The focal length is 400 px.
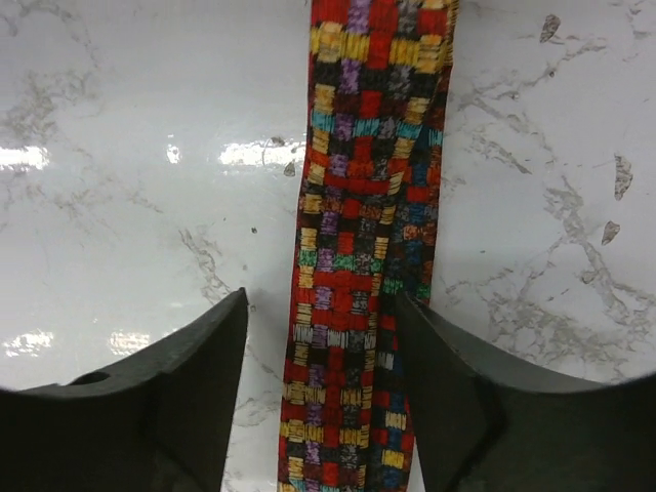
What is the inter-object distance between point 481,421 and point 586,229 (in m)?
0.116

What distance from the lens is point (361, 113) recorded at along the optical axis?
0.375 feet

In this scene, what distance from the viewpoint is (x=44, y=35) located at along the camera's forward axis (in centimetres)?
15.9

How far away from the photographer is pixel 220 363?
10.8 centimetres

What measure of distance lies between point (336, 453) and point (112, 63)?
0.174 meters

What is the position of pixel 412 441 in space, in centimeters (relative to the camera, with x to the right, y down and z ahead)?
(3.2, 7.3, 14.9)

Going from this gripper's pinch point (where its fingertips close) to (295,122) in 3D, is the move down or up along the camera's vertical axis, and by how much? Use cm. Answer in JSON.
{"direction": "up", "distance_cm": 6.9}

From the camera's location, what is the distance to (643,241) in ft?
0.490

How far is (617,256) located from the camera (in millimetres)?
150

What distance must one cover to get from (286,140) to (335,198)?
0.115 feet

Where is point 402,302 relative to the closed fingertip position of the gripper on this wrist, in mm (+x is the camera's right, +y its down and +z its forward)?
(27, -2, -14)

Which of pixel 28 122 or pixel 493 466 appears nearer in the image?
pixel 493 466

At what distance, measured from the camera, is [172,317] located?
0.528 feet

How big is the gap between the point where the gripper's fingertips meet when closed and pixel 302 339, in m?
0.015

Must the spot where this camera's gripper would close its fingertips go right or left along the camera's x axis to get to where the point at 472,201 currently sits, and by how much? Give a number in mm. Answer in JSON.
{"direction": "right", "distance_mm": 57}

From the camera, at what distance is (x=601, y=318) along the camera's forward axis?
0.497 ft

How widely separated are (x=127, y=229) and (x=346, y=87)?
10.6cm

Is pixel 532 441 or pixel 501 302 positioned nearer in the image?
pixel 532 441

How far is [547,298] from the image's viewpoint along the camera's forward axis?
5.99 inches

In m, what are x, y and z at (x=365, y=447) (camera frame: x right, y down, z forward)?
(0.014, 0.073, 0.146)

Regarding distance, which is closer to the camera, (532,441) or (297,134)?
(532,441)

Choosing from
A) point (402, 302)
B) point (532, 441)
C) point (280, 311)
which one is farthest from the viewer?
point (280, 311)

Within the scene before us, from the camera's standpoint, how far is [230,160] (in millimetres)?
157

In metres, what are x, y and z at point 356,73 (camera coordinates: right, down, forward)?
(0.008, -0.046, 0.106)

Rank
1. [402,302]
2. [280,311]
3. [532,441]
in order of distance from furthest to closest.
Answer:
[280,311] → [402,302] → [532,441]

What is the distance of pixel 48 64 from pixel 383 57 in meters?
0.140
